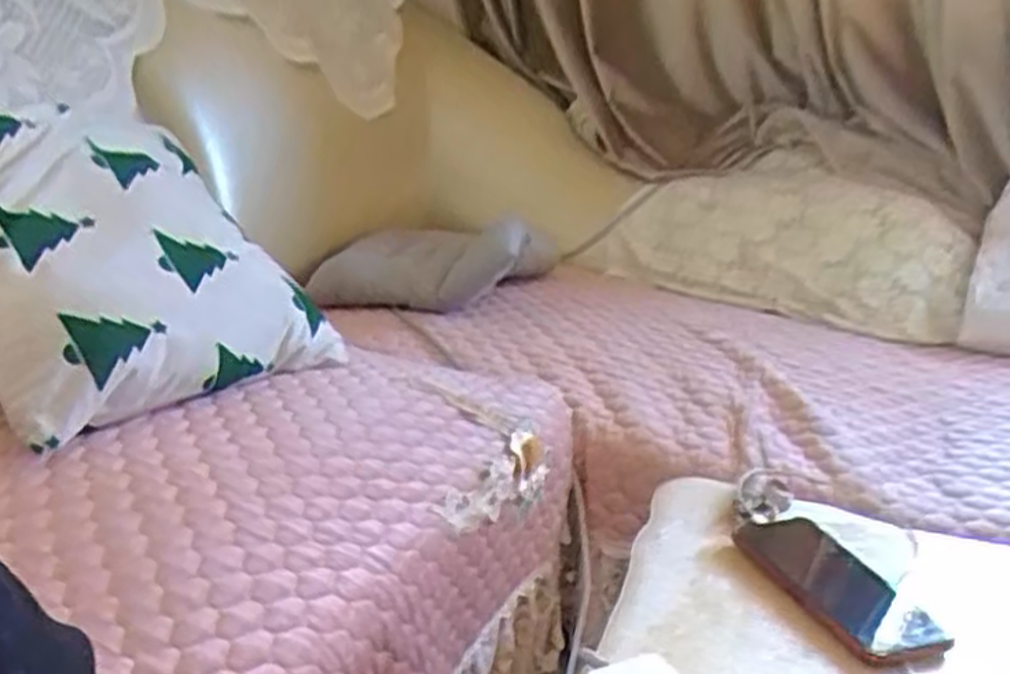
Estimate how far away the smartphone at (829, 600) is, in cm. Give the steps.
Opposite edges: (749, 520), (921, 660)
Physical size across the line of sight ≈ 16.6 cm
Size in the image = sqrt((921 - 749)^2 + (660 - 520)^2) = 222 px
Focal length ≈ 960 px
Depth = focal length * physical size / size in the image = 960 * 16.6 / 222 = 71.8 cm
